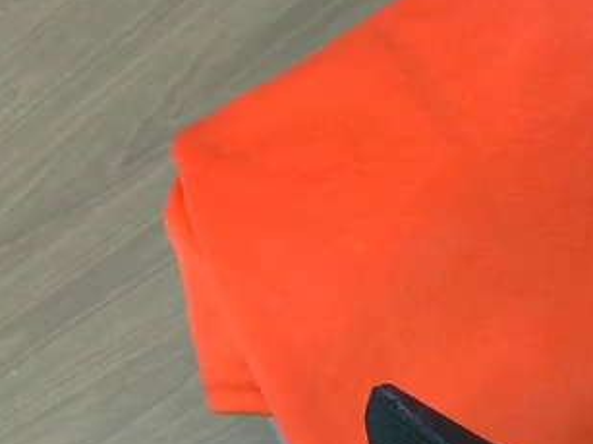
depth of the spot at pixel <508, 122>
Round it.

28 centimetres.

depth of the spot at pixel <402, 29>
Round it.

32 centimetres.

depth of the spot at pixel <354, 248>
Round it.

28 centimetres.

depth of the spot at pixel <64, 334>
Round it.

42 centimetres.

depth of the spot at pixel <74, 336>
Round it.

41 centimetres.

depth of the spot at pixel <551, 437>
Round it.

23 centimetres.

